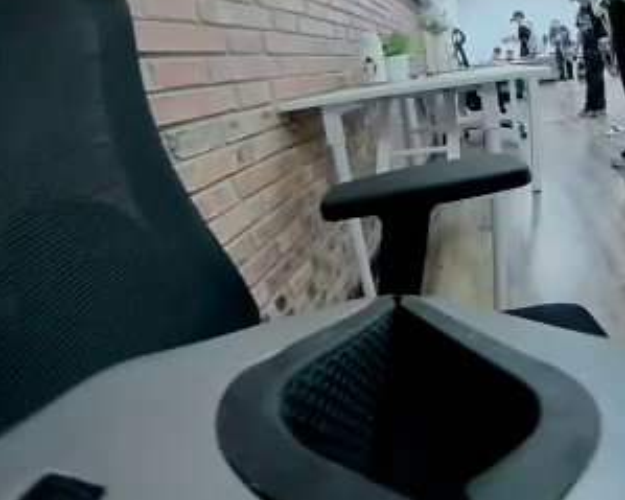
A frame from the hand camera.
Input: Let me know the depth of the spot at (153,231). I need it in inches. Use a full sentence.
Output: The z-distance from the camera to the spot at (153,231) is 13.5 inches.
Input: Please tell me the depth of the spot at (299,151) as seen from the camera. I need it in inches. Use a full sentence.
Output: The distance from the camera to the spot at (299,151) is 33.7 inches.
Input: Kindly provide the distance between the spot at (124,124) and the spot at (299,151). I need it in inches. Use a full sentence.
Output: As the crow flies, the spot at (124,124) to the spot at (299,151) is 22.6 inches.
